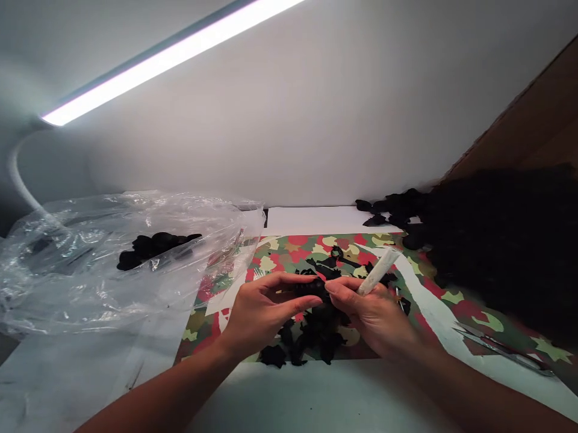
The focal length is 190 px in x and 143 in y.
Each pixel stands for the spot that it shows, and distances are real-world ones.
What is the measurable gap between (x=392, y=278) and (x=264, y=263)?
253mm

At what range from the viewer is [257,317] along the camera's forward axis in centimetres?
21.0

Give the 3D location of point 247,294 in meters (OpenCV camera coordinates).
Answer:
(-0.049, 0.123, 0.224)

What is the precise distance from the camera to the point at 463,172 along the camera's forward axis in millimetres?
474

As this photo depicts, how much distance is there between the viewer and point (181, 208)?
426 mm

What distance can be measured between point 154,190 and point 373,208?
23.26 inches

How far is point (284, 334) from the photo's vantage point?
0.297 m

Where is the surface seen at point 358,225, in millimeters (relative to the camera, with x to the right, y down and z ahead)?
(180, 29, 503)

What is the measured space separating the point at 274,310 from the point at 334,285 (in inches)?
3.14

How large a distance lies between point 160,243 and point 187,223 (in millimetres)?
80

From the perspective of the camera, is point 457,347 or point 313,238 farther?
point 313,238

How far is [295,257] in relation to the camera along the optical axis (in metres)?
0.415

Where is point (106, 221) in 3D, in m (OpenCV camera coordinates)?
(-0.387, 0.014, 0.379)

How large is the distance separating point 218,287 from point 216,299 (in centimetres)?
2.5

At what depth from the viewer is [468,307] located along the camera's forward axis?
341mm

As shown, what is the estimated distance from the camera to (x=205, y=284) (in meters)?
0.356

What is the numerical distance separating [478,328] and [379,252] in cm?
19.3

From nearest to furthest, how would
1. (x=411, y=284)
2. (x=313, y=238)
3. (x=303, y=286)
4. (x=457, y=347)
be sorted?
(x=303, y=286), (x=457, y=347), (x=411, y=284), (x=313, y=238)

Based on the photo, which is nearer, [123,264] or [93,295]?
[93,295]

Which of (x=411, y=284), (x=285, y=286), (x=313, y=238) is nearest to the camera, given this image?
(x=285, y=286)

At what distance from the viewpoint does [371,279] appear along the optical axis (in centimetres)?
23.4

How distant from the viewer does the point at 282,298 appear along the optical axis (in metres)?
0.262
